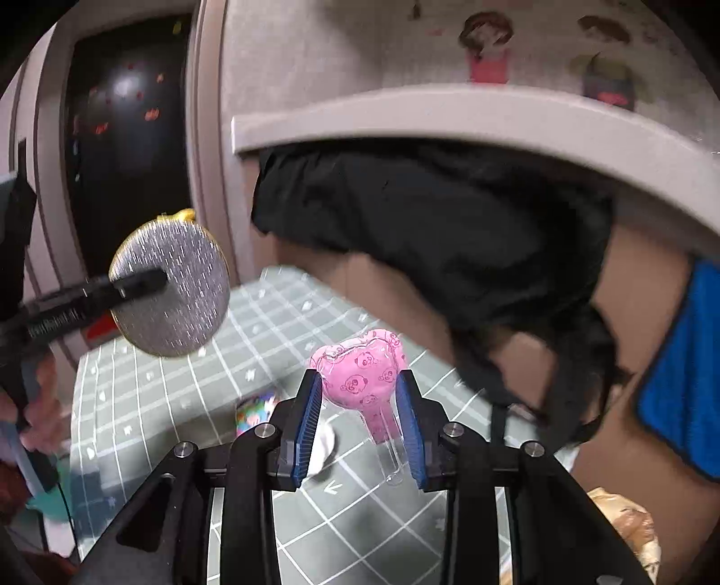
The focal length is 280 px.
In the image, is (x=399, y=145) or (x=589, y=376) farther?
(x=399, y=145)

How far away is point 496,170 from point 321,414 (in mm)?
307

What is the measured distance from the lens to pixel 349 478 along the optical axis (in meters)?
0.230

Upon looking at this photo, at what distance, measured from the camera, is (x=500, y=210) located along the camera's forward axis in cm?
21.3

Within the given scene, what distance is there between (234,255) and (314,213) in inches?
19.23

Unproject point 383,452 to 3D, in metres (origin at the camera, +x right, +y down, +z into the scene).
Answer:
(0.026, 0.150, 0.253)

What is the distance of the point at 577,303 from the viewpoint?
0.594ft

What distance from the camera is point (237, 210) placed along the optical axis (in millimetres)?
758

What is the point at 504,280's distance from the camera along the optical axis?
23.5 centimetres

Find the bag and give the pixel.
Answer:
(626,518)

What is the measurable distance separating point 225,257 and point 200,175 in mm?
275

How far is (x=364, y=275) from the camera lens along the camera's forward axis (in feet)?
1.449

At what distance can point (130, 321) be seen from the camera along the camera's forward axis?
146 mm

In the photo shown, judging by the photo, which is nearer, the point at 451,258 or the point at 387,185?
the point at 451,258

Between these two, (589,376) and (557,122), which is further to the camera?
(589,376)

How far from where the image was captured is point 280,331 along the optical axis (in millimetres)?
423

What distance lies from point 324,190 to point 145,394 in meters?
0.412

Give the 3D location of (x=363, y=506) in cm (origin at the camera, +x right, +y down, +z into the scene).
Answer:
(0.5, 18.4, 20.4)

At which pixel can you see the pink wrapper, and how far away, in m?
[360, 374], 0.123 m
